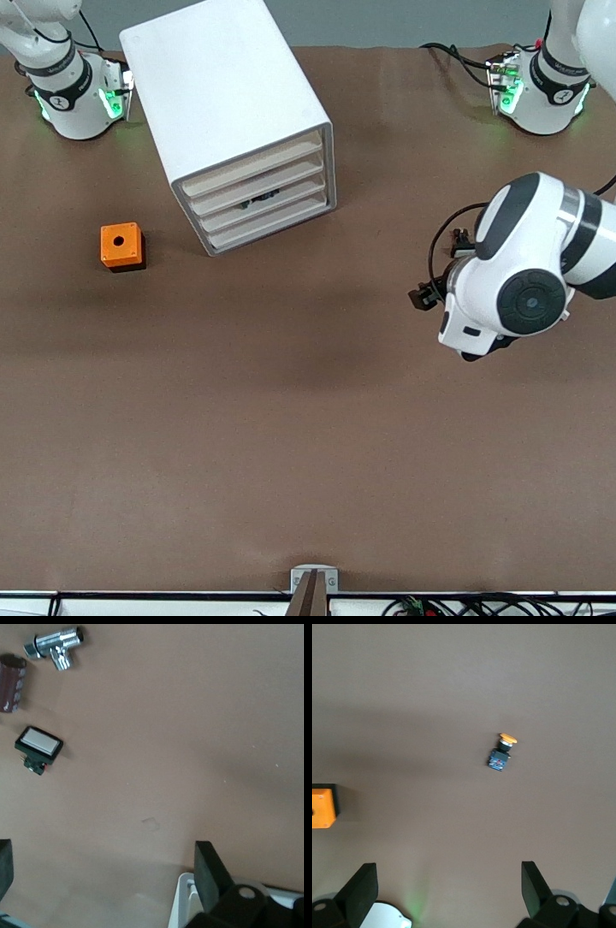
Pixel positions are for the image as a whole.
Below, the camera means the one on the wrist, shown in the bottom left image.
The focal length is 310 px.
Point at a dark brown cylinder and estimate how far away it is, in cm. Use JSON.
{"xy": [9, 683], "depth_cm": 32.9}
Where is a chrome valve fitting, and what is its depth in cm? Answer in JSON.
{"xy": [56, 644], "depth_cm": 29.7}
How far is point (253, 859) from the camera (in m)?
0.43
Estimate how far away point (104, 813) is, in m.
0.45
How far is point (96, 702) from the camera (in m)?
0.34
